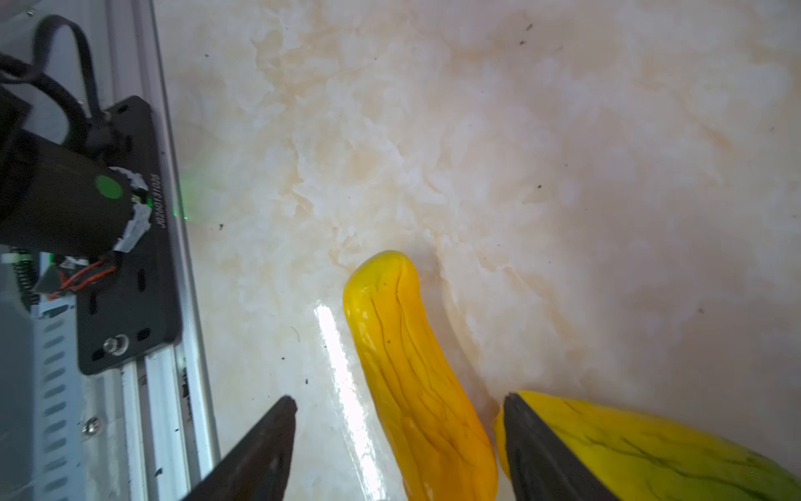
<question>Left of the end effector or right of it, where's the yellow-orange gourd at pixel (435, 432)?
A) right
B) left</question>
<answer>A)</answer>
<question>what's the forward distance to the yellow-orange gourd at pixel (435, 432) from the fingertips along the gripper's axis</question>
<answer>0.012 meters.</answer>
